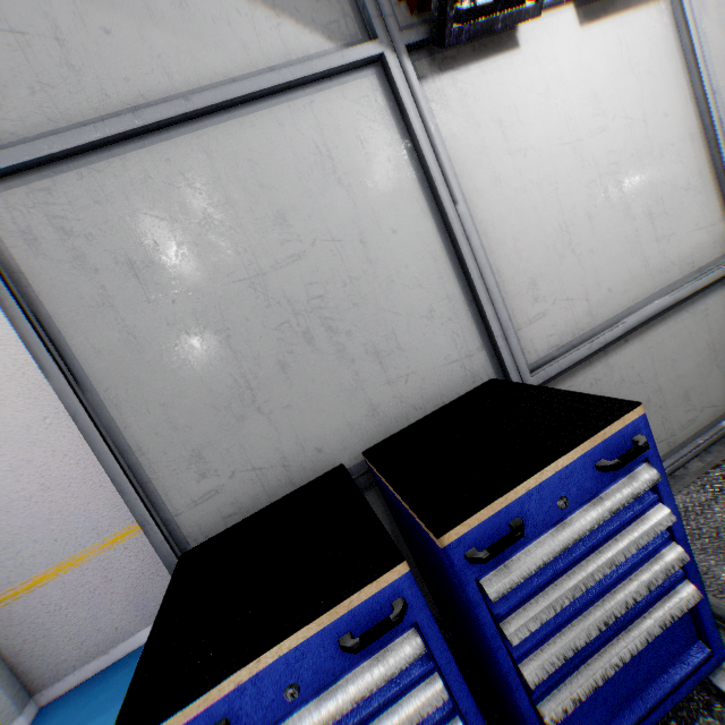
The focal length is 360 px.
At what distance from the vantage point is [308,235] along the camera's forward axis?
1.74m

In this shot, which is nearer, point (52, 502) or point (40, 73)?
point (40, 73)

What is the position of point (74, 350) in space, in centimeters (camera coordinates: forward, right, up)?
(152, -121, 5)

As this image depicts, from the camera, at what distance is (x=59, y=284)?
1490 millimetres

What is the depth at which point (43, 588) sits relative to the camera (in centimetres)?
321

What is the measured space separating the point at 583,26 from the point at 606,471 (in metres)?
2.52

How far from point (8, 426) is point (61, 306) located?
8.19 ft

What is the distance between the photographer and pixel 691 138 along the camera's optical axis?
2346 mm

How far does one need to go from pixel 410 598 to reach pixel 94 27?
7.85ft

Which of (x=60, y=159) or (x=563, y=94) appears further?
(x=563, y=94)

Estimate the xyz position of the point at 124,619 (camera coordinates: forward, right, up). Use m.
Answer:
(3.40, -2.24, -2.41)

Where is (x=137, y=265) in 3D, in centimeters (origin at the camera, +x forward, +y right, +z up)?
(156, -97, 42)

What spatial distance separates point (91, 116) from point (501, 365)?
223cm

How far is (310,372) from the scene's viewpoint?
1.78 metres

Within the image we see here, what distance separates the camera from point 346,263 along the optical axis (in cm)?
180

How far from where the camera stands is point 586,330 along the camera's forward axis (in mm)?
2209

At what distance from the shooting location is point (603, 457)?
113 cm

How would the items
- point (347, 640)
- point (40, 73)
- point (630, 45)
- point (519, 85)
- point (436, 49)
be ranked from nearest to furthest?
1. point (347, 640)
2. point (40, 73)
3. point (436, 49)
4. point (519, 85)
5. point (630, 45)

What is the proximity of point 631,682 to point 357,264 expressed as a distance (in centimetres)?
195

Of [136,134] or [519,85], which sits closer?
[136,134]

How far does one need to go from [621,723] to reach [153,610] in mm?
3810

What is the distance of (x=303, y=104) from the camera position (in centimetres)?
170

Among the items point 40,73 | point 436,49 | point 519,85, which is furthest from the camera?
point 519,85
